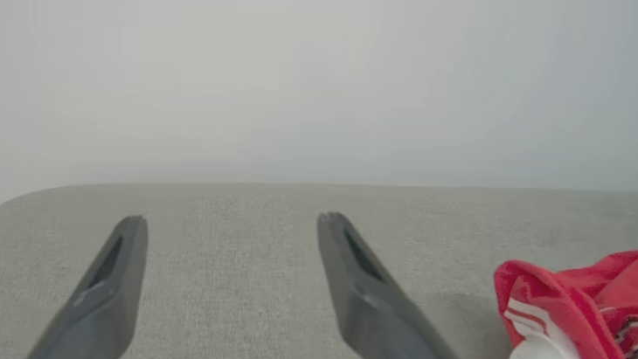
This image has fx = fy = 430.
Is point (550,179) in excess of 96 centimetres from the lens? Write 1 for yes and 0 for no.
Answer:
0
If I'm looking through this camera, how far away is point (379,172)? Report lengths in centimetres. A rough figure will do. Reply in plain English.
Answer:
Seen from the camera, point (379,172) lies at a depth of 67 centimetres.
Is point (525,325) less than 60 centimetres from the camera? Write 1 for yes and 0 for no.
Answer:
1
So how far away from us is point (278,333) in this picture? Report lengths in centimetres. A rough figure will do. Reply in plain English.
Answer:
In this image, the depth of point (278,333) is roughly 31 centimetres.
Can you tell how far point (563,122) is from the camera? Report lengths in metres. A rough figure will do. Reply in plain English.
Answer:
Point (563,122) has a depth from the camera of 0.69 metres.
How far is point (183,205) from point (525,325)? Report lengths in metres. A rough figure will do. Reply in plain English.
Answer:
The distance of point (183,205) from point (525,325) is about 0.31 metres.
